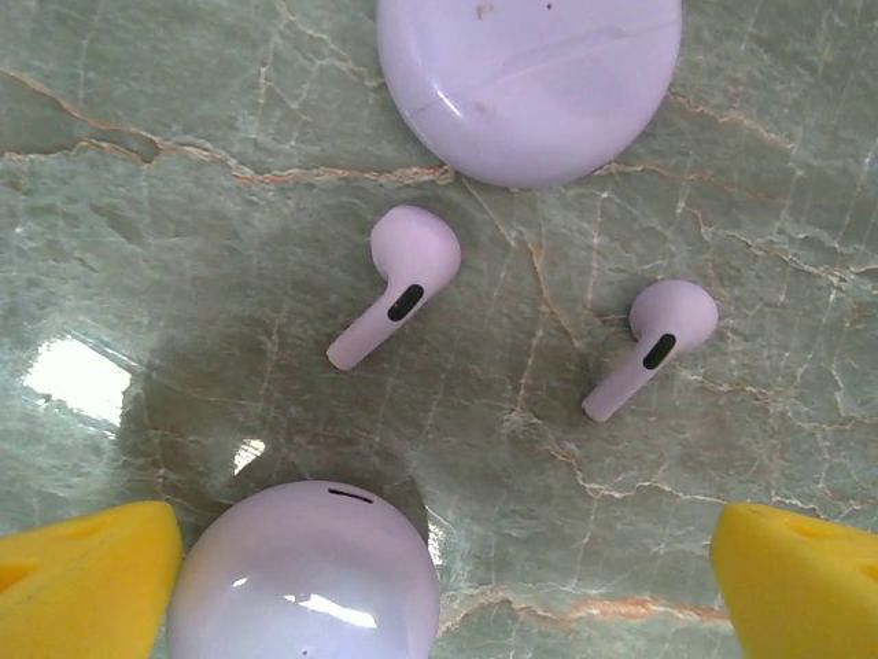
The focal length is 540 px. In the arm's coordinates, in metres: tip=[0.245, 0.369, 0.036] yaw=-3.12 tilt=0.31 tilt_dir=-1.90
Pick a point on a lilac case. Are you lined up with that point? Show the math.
Lilac case: pixel (309, 577)
Where the gripper would land: (436, 479)
Offset right in the image ~ -0.024 m
Offset up in the image ~ -0.008 m
Image right, in the arm's axes = (cos(yaw), sin(yaw)) = (cos(-3.12), sin(-3.12)) = (-1.000, -0.022)
Image up, in the arm's axes = (-sin(yaw), cos(yaw)) = (0.022, -1.000)
Move = offset right * image right + offset up * image up = -0.024 * (-1.000, -0.022) + (-0.008) * (0.022, -1.000) = (0.024, 0.009) m
New position = tip + move = (0.245, 0.369) + (0.024, 0.009) = (0.269, 0.378) m
Length of the move = sqrt(0.024**2 + 0.009**2) = 0.026 m
Lined up (within 0.02 m)? 0.026 >= 0.02, so no
